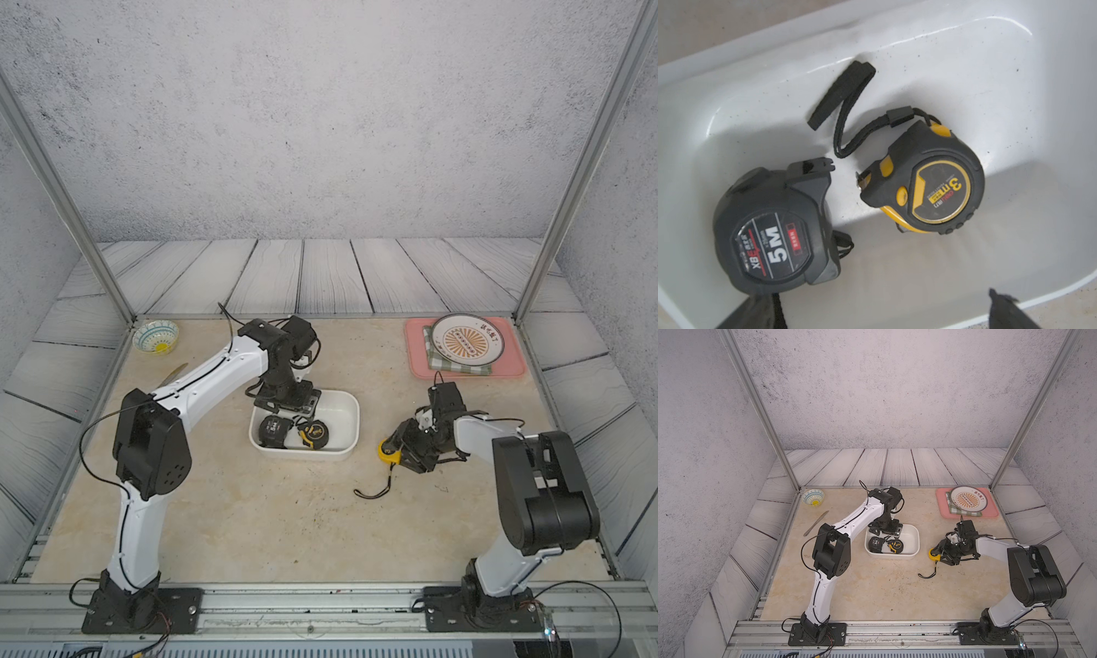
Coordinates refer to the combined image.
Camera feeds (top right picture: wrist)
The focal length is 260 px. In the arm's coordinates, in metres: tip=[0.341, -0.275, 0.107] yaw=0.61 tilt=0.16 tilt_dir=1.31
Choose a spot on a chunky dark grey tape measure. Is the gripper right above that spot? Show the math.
Chunky dark grey tape measure: pixel (776, 239)
Spot straight below the gripper: (853, 185)
Gap right in the image: about -0.045 m
Gap up in the image: about -0.009 m
Image right, in the arm's axes = (cos(yaw), sin(yaw)) = (cos(0.61), sin(0.61)) = (0.820, 0.573)
Image up, in the arm's axes = (-sin(yaw), cos(yaw)) = (-0.573, 0.820)
Move = gap right * image right + gap up * image up = -0.045 * (0.820, 0.573) + (-0.009) * (-0.573, 0.820) = (-0.032, -0.033) m
Goal = tip + move = (0.341, -0.275) + (-0.032, -0.033) = (0.309, -0.308) m
Distance to move = sqrt((-0.032)^2 + (-0.033)^2) = 0.046 m
Lined up (within 0.02 m)? 0.046 >= 0.02, so no
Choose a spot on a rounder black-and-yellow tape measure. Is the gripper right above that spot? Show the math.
Rounder black-and-yellow tape measure: pixel (925, 187)
Spot straight below the gripper: (853, 185)
Gap right in the image: about 0.038 m
Gap up in the image: about 0.015 m
Image right, in the arm's axes = (cos(yaw), sin(yaw)) = (cos(0.61), sin(0.61)) = (0.820, 0.573)
Image up, in the arm's axes = (-sin(yaw), cos(yaw)) = (-0.573, 0.820)
Move = gap right * image right + gap up * image up = 0.038 * (0.820, 0.573) + 0.015 * (-0.573, 0.820) = (0.023, 0.034) m
Goal = tip + move = (0.341, -0.275) + (0.023, 0.034) = (0.364, -0.241) m
Distance to move = sqrt(0.023^2 + 0.034^2) = 0.041 m
Lined up (within 0.02 m)? 0.041 >= 0.02, so no
